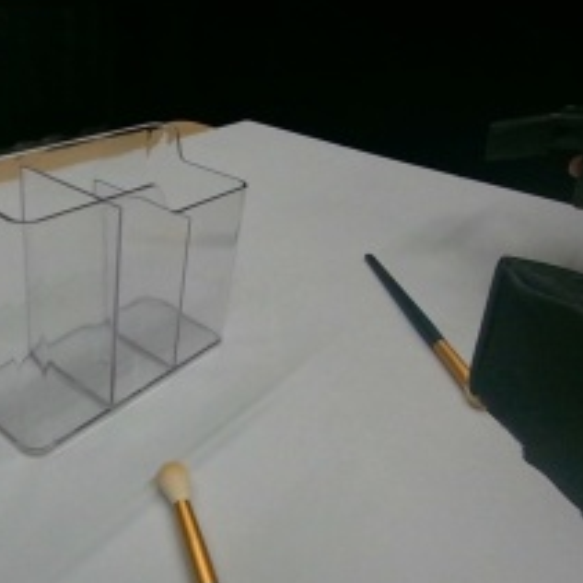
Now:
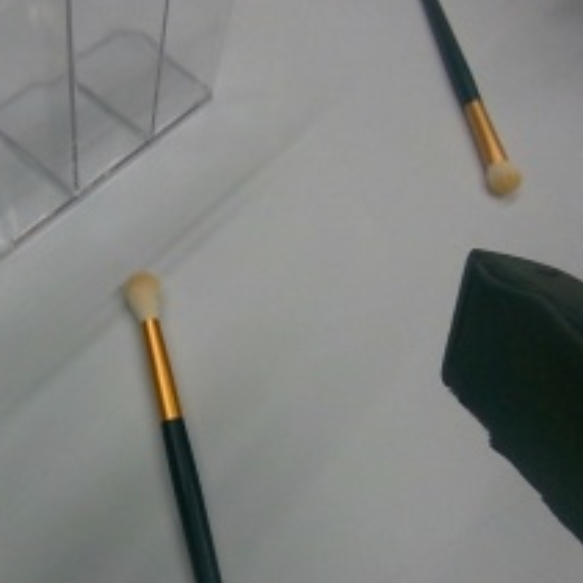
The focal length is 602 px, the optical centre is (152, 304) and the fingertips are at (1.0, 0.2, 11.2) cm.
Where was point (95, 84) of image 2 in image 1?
[127, 330]
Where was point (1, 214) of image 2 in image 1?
[46, 420]
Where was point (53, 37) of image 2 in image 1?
[102, 293]
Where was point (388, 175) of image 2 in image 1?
[378, 394]
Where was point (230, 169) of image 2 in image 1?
[243, 393]
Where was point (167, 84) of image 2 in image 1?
[185, 331]
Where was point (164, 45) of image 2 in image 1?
[182, 306]
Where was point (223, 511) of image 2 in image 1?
out of view
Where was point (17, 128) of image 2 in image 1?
[65, 359]
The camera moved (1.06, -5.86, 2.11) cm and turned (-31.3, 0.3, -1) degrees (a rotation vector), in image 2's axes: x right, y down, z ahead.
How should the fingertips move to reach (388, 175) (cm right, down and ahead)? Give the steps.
In image 1: (378, 394)
Lens distortion: small
With the camera's turn undone = (378, 394) rotated by (31.3, -0.3, 1) degrees = (392, 56)
Shift in y = 56 − 175 = -119 px
Pixels from centre = 56 − 304 = -248 px
Depth = (focal length × move down − pixels from centre × move ahead) ÷ shift = (602 × (-5.86) − (-248) × 2.11) ÷ (-119) = (-3527.72 − (-523.28)) ÷ (-119) = -3004.44 ÷ (-119) = 25.2 cm
Right of the camera = (x − centre x) × depth ÷ focal length = (388 − 152) × 25.2 ÷ 602 = 9.9 cm
Down from the camera = (y − centre y) × depth ÷ focal length = (175 − 304) × 25.2 ÷ 602 = -5.4 cm
From the fingertips = (right, down, depth) − fingertips = (9.9, -5.4, 25.2) − (1.0, 0.2, 11.2) = (8.9, -5.6, 14.0) cm
Would the fingertips close on that exact spot? no
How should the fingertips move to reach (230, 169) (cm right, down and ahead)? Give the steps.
In image 1: (243, 393)
Lens distortion: small
With the camera's turn undone = (243, 393) rotated by (31.3, -0.3, 1) degrees = (248, 52)
Shift in y = 52 − 169 = -117 px
Pixels from centre = 52 − 304 = -252 px
Depth = (focal length × move down − pixels from centre × move ahead) ÷ shift = (602 × (-5.86) − (-252) × 2.11) ÷ (-117) = (-3527.72 − (-531.72)) ÷ (-117) = -2996 ÷ (-117) = 25.6 cm
Right of the camera = (x − centre x) × depth ÷ focal length = (230 − 152) × 25.6 ÷ 602 = 3.3 cm
Down from the camera = (y − centre y) × depth ÷ focal length = (169 − 304) × 25.6 ÷ 602 = -5.7 cm
From the fingertips = (right, down, depth) − fingertips = (3.3, -5.7, 25.6) − (1.0, 0.2, 11.2) = (2.3, -5.9, 14.4) cm
Would the fingertips close on that exact spot? no
